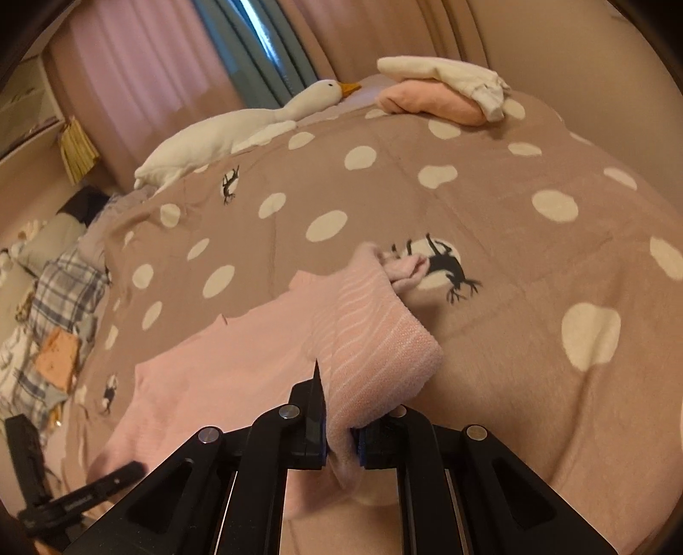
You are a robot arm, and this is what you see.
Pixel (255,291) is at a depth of 0.337 m.
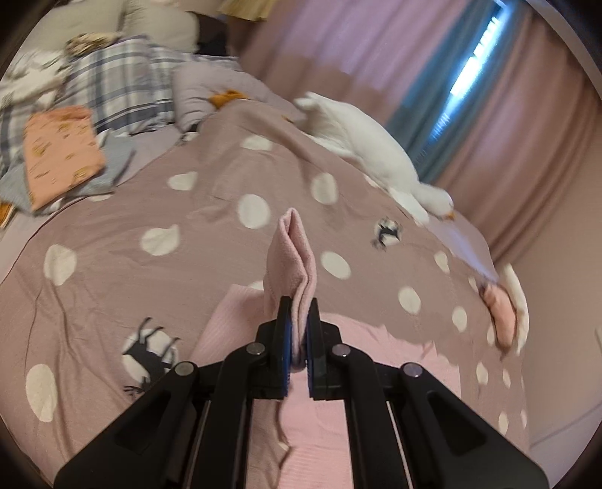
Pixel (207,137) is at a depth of 0.479 m.
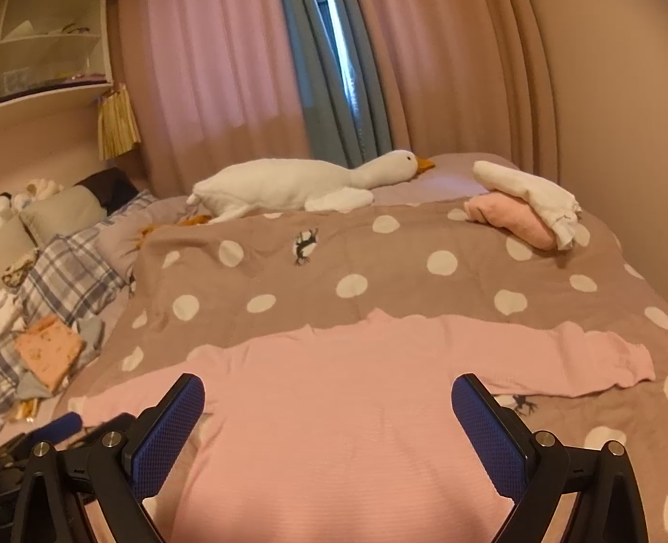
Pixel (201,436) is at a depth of 0.349 m.
